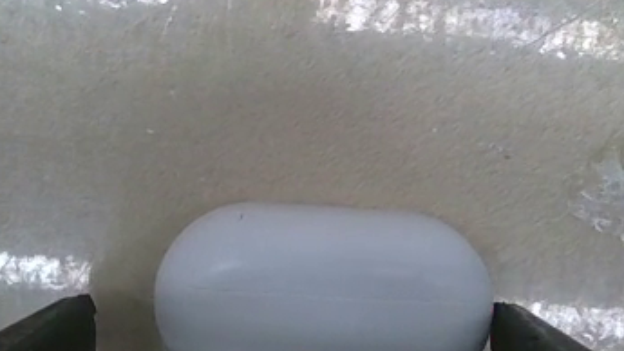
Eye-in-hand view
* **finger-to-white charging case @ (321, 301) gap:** 0.019 metres
